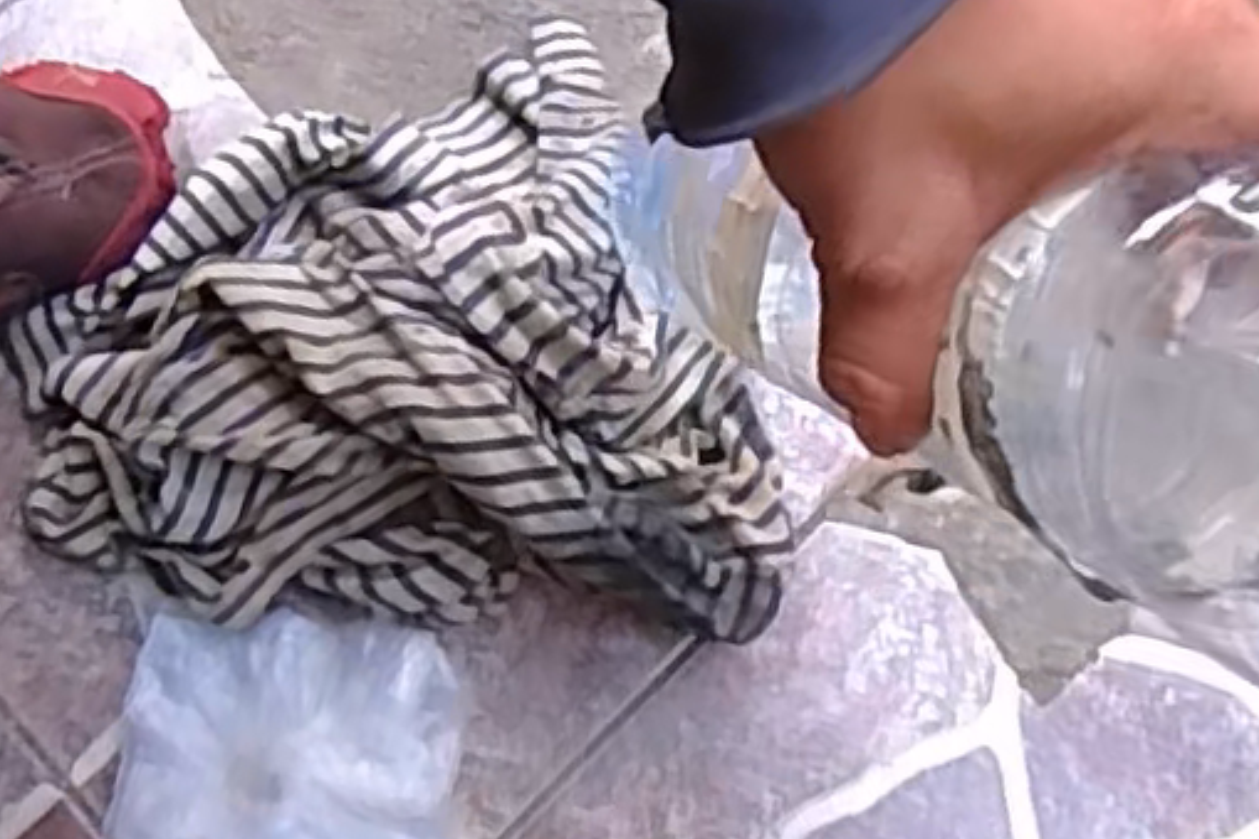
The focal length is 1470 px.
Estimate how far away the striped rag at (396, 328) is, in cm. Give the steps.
Opposite edges: (8, 368), (740, 368)
True span ~ 26.7 cm
Span in the image = 740 - 8 = 732 px
Depth = focal length * true span / span in the image = 1470 * 26.7 / 732 = 53.6 cm
